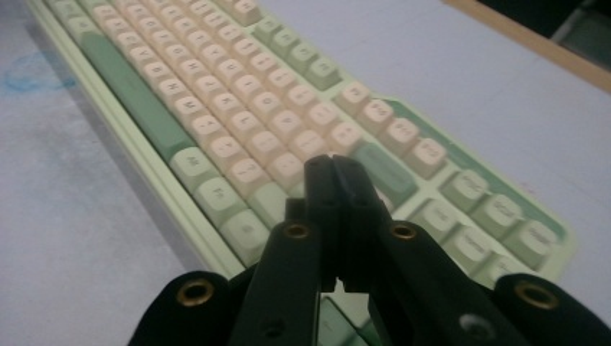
depth order pixel (25, 218) vs pixel (428, 29) - farther = pixel (428, 29)
measured distance pixel (417, 30) to pixel (567, 52) = 19.5 centimeters
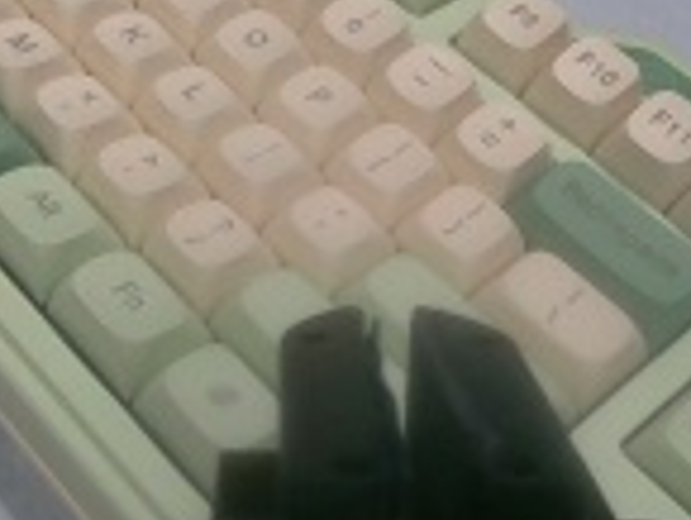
depth order pixel (202, 398) vs pixel (26, 159) - farther = pixel (26, 159)
measured distance pixel (526, 465) to pixel (173, 503) = 8.5 centimeters
